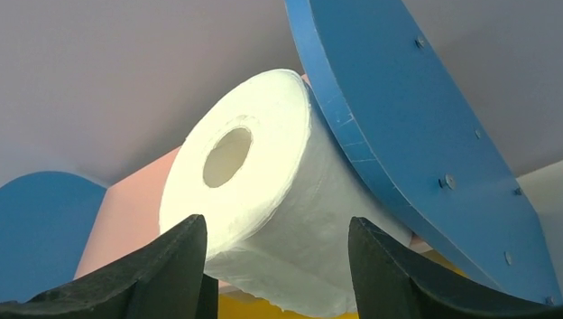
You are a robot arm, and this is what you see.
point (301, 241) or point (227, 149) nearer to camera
point (301, 241)
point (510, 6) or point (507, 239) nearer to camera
point (507, 239)
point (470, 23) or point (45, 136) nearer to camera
point (470, 23)
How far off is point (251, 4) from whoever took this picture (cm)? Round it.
~41 cm
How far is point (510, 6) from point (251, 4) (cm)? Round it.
~27 cm
